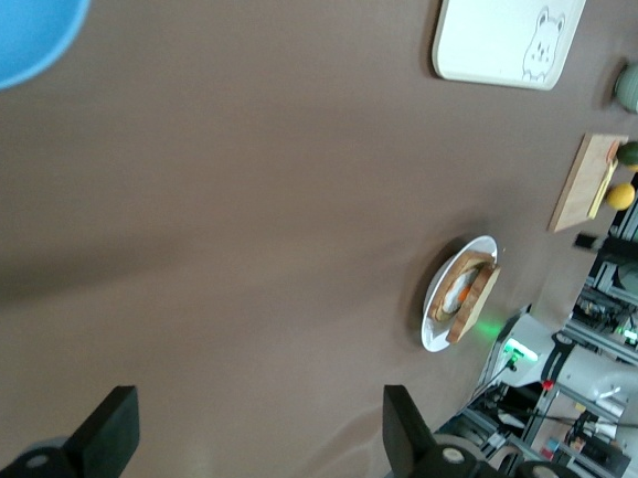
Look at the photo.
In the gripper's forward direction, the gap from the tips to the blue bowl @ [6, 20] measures 7 centimetres.
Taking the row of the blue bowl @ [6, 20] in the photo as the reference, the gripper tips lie below it.
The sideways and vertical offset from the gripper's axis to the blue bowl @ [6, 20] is 14 centimetres left and 17 centimetres up.
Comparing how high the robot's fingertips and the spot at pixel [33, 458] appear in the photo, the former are higher.
